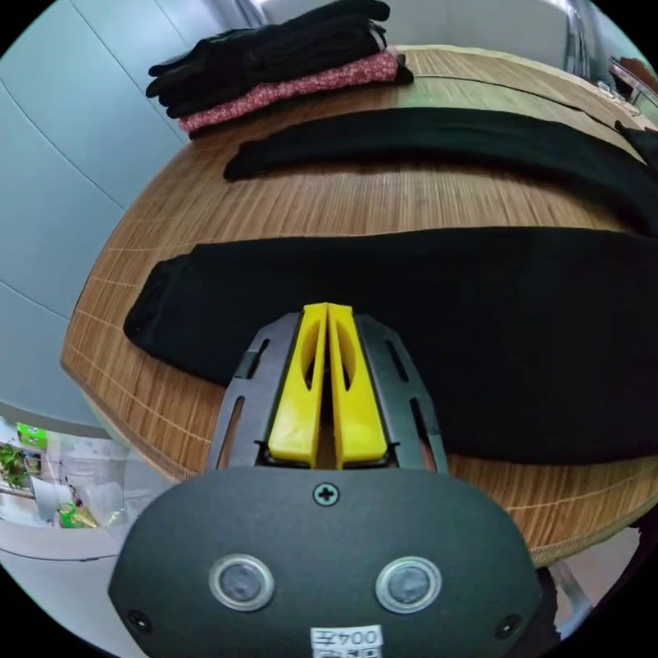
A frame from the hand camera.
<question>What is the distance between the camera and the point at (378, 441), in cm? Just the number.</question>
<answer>6.7</answer>
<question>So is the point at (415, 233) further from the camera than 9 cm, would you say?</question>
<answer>yes</answer>
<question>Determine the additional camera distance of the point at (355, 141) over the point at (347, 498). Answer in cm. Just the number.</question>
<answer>17.5</answer>
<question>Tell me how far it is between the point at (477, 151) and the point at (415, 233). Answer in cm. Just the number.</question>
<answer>13.9</answer>
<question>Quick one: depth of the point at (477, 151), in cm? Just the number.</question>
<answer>16.8</answer>
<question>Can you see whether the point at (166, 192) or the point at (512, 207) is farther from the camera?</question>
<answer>point at (166, 192)</answer>
